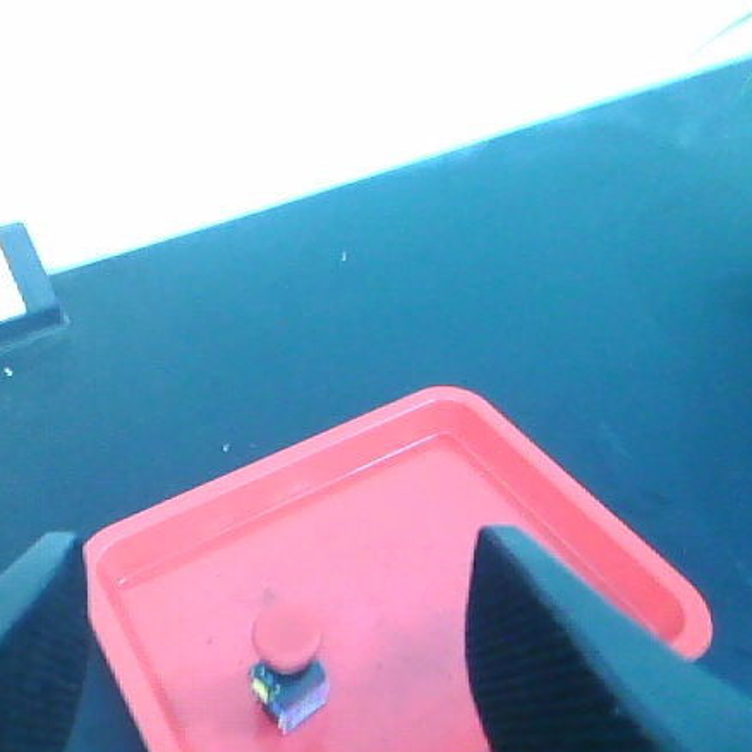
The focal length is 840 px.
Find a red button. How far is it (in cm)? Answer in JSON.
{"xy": [285, 630], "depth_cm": 44.7}
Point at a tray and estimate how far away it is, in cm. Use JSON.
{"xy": [354, 524], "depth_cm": 59.2}
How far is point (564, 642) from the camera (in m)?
0.089
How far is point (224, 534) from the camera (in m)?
0.587
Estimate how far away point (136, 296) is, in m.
0.810
